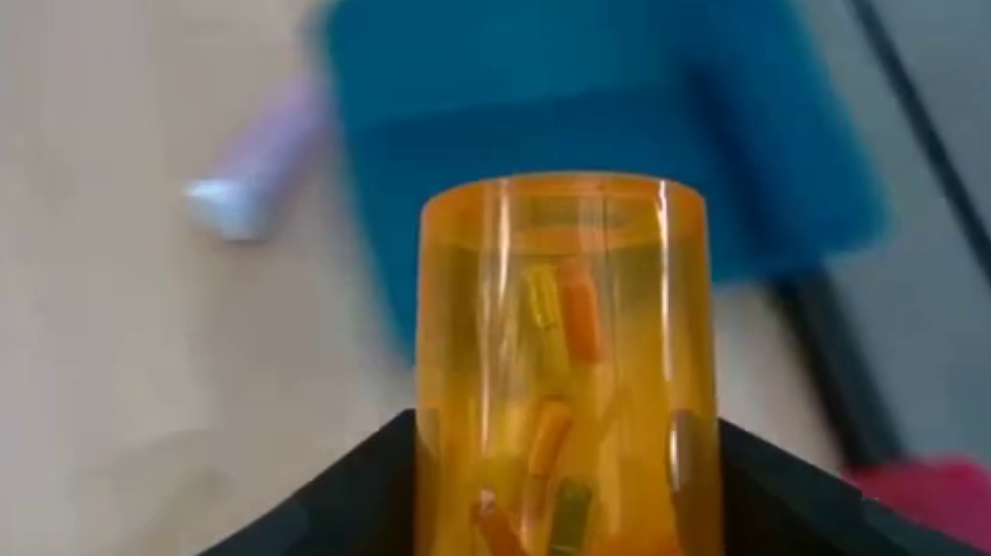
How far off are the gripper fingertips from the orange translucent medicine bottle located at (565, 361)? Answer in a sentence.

From the end effector fingertips to the orange translucent medicine bottle located at (565, 361) it is 3.5 cm.

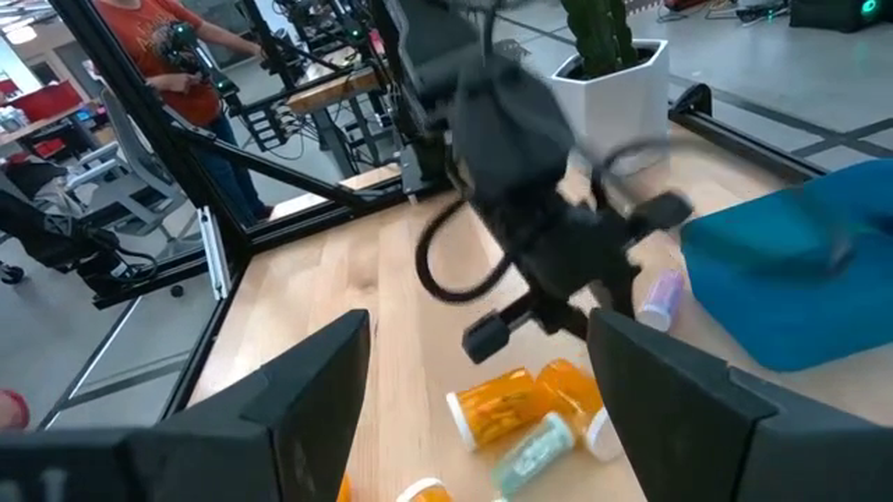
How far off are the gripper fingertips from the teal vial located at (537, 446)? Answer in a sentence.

From the end effector fingertips to the teal vial located at (537, 446) it is 25.1 cm.

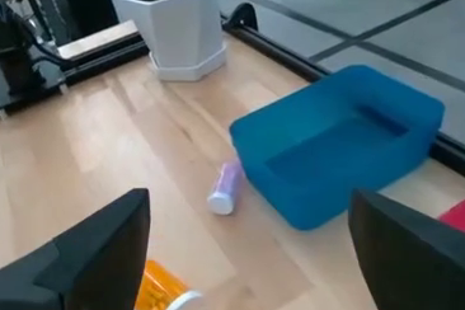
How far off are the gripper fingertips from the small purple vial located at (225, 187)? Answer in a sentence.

From the end effector fingertips to the small purple vial located at (225, 187) it is 32.7 cm.

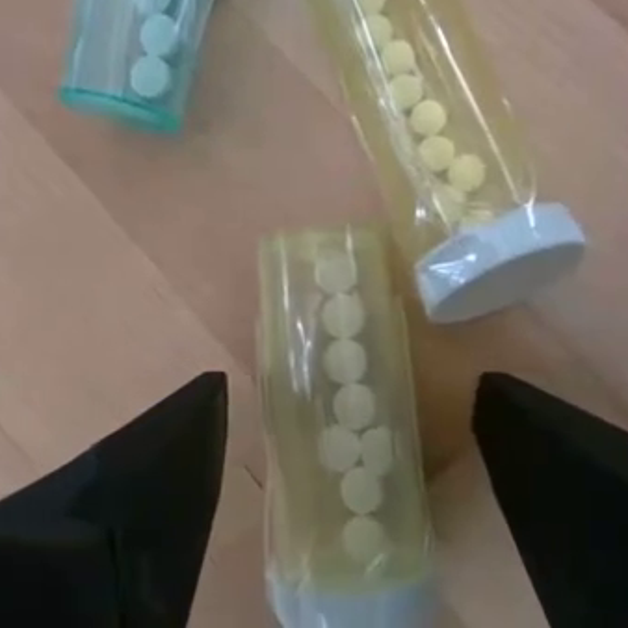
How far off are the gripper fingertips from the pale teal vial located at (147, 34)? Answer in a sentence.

From the end effector fingertips to the pale teal vial located at (147, 34) it is 7.5 cm.

